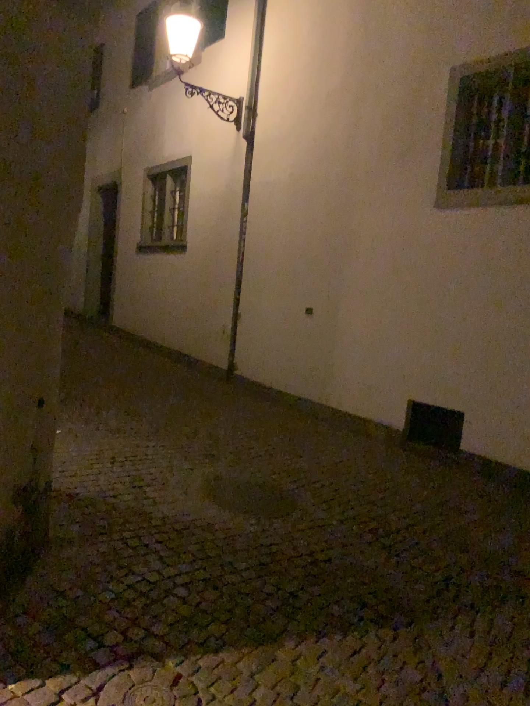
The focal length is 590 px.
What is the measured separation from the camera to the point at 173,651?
253 cm

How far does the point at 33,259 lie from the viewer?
9.18 feet

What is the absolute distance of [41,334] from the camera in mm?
2920

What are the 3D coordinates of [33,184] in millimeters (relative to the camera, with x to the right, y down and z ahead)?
(-1073, -747, 2734)

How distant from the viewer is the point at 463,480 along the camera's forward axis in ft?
16.2

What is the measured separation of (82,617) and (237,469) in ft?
7.65

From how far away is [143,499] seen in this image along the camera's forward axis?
406cm

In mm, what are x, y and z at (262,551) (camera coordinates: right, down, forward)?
(-10, 1238, 3525)

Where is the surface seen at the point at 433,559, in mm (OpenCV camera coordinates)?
(1053, 1335, 3654)

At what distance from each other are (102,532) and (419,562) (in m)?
1.94

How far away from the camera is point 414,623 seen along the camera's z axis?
2.97 meters

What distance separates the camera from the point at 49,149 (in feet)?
9.16

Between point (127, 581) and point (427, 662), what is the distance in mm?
1500

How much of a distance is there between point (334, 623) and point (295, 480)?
76.7 inches

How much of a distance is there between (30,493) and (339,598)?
171cm

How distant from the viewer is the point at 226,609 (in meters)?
2.87

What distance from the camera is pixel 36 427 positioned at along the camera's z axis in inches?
117
